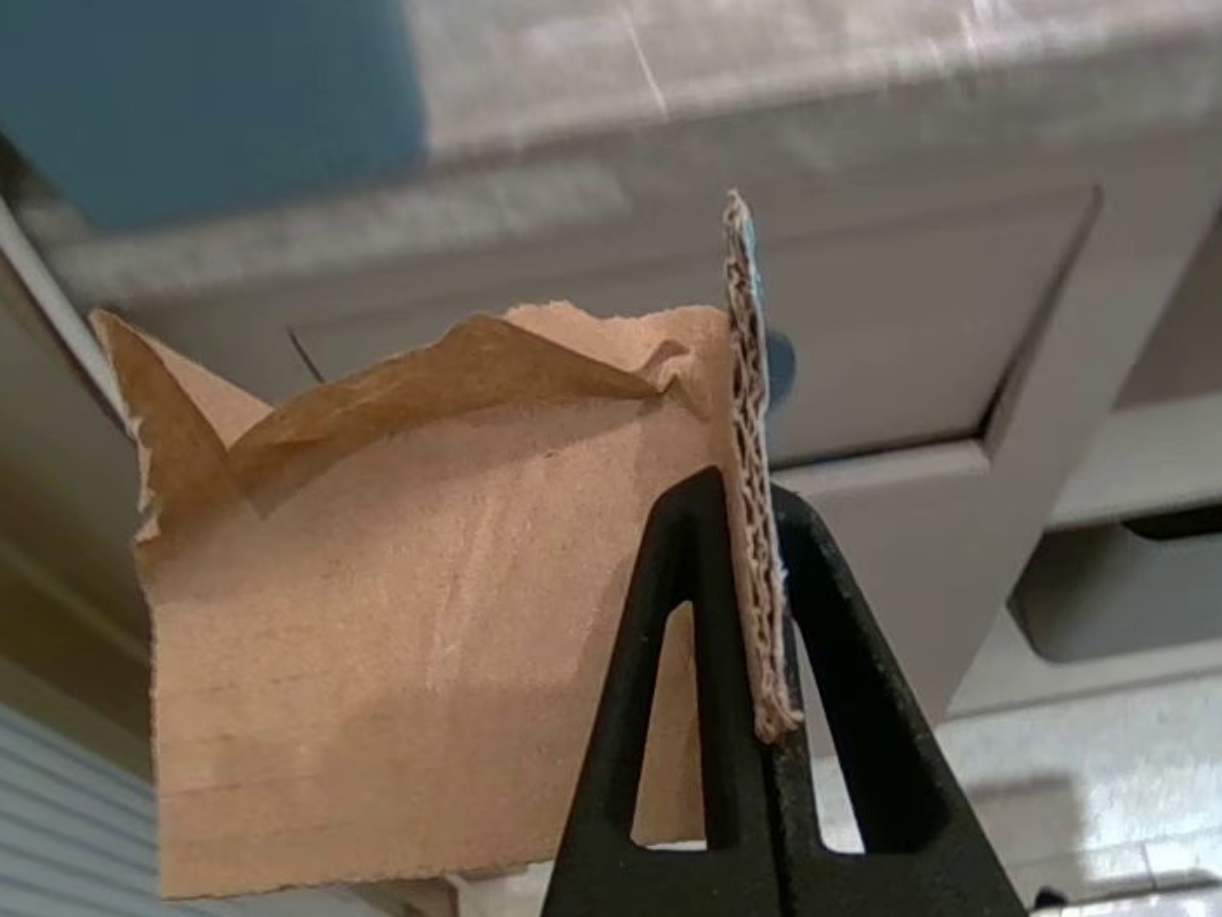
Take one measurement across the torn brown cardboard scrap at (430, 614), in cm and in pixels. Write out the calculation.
True size ≈ 6.5 cm
Endpoints: (412, 353), (449, 868)
Size in pixels = √((449 − 412)² + (868 − 353)²) = 516 px
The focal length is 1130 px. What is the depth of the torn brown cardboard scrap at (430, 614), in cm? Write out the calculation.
Distance = focal length × true size ÷ size in pixels = 1130 × 6.5 ÷ 516 = 14.2 cm
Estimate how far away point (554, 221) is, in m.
0.32
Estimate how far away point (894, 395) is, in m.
0.54
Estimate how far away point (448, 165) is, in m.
0.30
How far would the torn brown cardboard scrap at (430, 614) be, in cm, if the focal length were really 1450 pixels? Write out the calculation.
Distance = focal length × true size ÷ size in pixels = 1450 × 6.5 ÷ 516 = 18.3 cm
